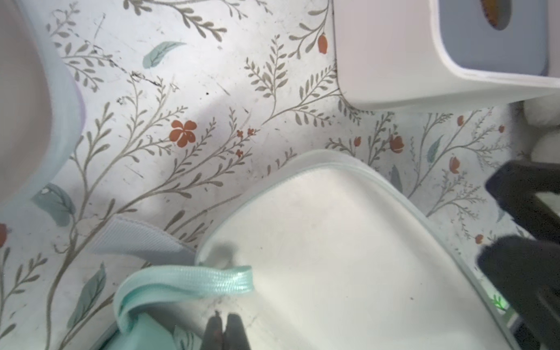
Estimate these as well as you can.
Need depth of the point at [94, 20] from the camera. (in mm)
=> 112 mm.
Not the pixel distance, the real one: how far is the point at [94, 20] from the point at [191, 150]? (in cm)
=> 7.1 cm.
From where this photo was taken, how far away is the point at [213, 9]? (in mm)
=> 139 mm.
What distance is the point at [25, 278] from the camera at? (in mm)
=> 97 mm.
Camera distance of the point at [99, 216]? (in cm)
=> 11.1 cm.
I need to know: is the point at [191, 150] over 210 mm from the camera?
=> No.
